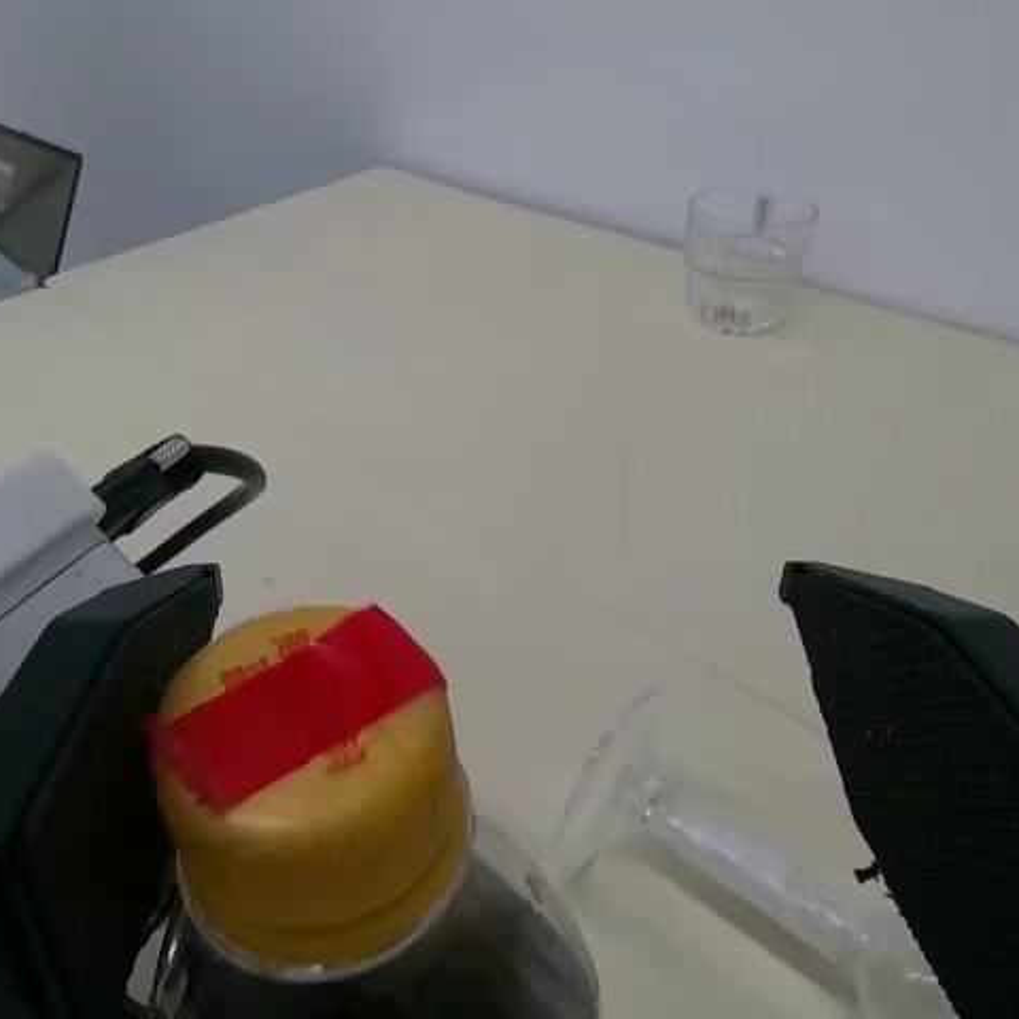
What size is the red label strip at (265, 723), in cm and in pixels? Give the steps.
Actual size ≈ 2.5 cm
Endpoints: (178, 774), (412, 640)
Apparent size = sqrt((412 - 178)^2 + (774 - 640)^2) = 270 px
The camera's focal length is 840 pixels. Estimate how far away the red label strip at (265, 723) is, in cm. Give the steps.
Distance = focal length * actual size / apparent size = 840 * 2.5 / 270 = 7.8 cm
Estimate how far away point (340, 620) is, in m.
0.085
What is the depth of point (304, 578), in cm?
39.3
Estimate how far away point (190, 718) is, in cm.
7.6
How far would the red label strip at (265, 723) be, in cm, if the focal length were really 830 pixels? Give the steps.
Distance = focal length * actual size / apparent size = 830 * 2.5 / 270 = 7.7 cm
